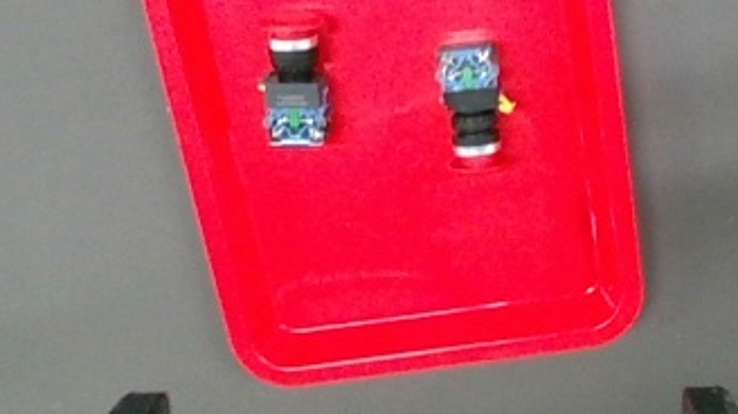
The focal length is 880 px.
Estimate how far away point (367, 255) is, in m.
0.571
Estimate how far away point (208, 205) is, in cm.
54.7
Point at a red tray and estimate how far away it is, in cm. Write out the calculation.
Position in the image: (379, 88)
Opposite edges: (176, 136), (620, 62)
Span in pixels = sqrt((620 - 176)^2 + (136 - 62)^2) = 450 px
Actual span: about 27.3 cm
Distance = focal length * actual span / span in pixels = 880 * 27.3 / 450 = 53.4 cm
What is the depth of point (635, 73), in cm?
53.9
